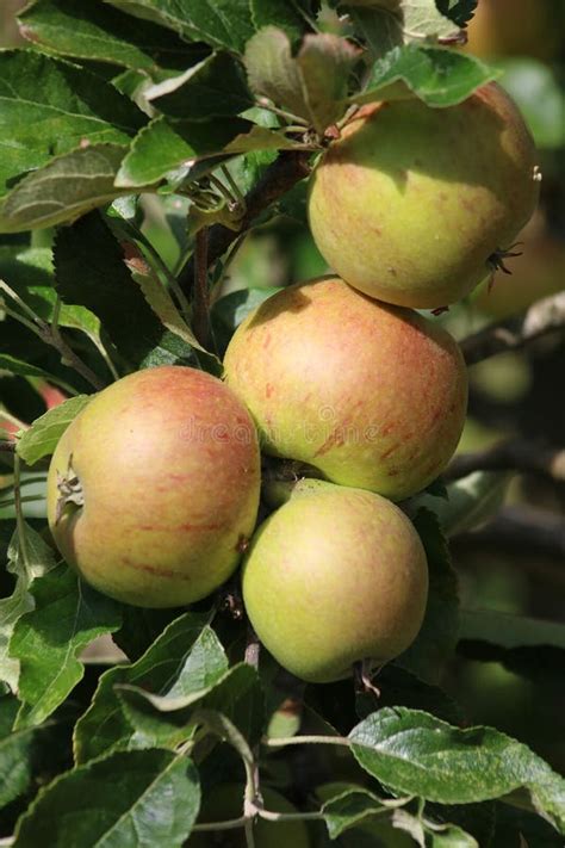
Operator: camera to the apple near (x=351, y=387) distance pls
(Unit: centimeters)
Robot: 50.1 cm
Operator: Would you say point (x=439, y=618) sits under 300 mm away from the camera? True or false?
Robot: false
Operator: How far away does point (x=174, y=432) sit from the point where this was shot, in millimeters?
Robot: 487 mm
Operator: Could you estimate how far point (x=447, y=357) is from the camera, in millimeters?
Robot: 518 mm
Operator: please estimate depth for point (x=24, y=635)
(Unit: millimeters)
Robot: 518 mm
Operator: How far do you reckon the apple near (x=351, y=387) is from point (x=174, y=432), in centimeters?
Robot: 5.2 cm
